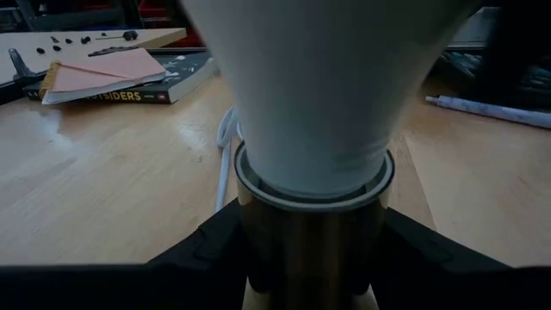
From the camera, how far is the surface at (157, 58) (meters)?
0.418 m
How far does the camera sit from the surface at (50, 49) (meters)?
0.629 m
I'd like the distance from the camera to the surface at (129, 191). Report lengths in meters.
0.184 m
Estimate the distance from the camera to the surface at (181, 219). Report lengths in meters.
0.159 m
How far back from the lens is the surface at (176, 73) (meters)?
0.353 m
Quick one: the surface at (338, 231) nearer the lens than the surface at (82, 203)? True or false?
true
